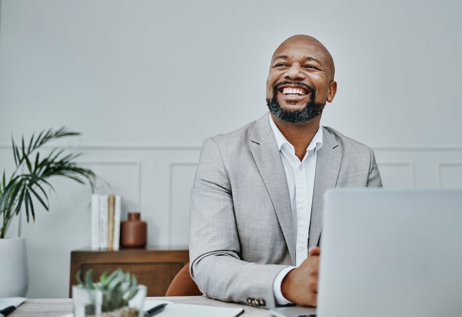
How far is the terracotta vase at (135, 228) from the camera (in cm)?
238.5
